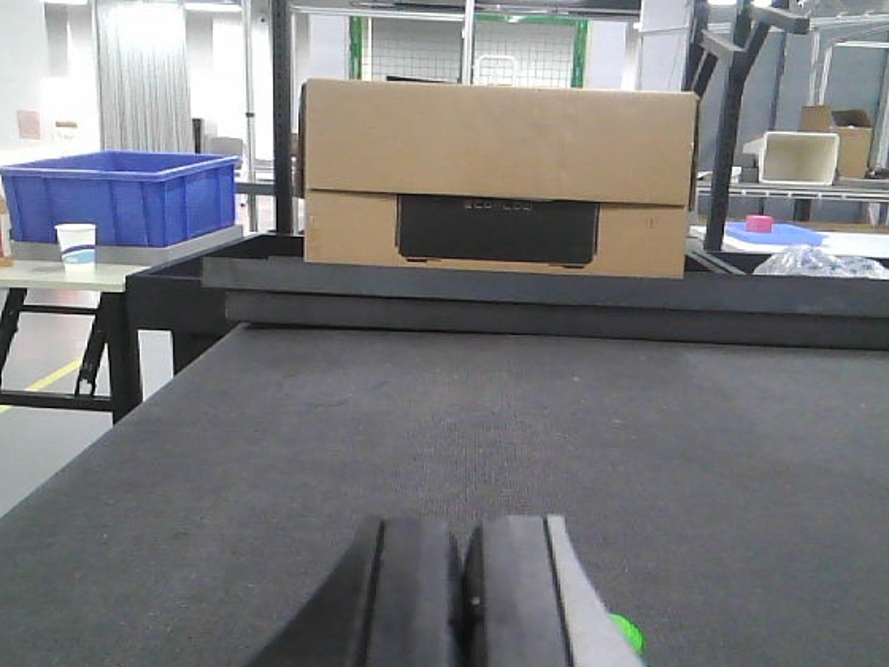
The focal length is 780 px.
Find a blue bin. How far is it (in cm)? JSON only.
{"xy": [115, 194], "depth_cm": 145.5}
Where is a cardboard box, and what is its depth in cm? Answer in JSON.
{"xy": [499, 177], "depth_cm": 91.4}
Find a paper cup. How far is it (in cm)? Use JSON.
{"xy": [75, 242], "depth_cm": 138.0}
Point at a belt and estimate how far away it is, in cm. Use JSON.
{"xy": [594, 431], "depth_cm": 65.4}
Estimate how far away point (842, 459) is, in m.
0.62
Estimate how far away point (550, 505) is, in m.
0.53
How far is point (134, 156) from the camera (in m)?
1.80
